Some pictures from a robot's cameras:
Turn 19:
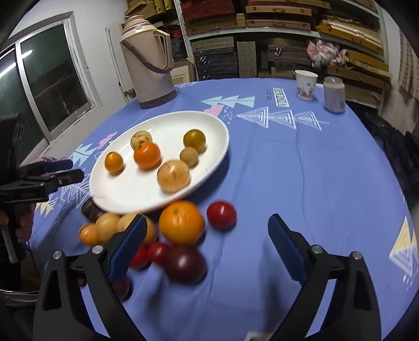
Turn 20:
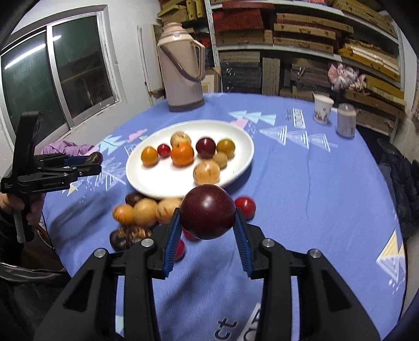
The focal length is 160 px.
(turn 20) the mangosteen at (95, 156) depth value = 21 cm
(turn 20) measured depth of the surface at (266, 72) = 117 cm
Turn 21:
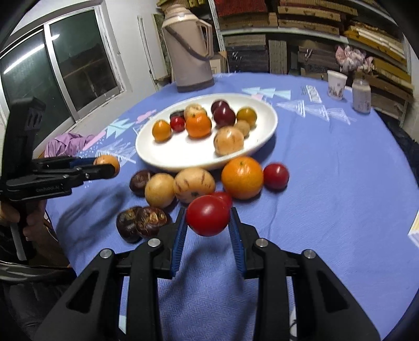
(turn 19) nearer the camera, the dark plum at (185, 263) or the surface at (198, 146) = The dark plum at (185, 263)
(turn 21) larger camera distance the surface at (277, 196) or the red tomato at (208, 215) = The surface at (277, 196)
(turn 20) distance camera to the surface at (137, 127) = 54 cm
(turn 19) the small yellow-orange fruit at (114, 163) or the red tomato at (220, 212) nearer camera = The red tomato
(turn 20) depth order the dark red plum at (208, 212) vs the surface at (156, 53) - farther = The surface at (156, 53)
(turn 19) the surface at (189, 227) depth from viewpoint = 15 cm
